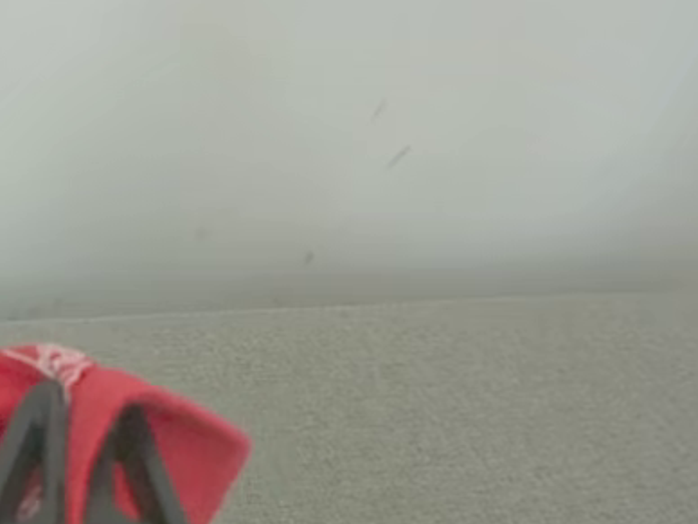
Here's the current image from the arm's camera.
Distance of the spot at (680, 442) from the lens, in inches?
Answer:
19.0 inches
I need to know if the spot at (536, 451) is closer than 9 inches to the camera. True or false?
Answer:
false
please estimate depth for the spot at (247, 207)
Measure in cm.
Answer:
56.5 centimetres
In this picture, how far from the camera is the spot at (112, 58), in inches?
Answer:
17.4 inches
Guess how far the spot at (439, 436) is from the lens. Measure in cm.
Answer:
41.8 centimetres
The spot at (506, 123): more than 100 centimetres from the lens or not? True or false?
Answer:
false
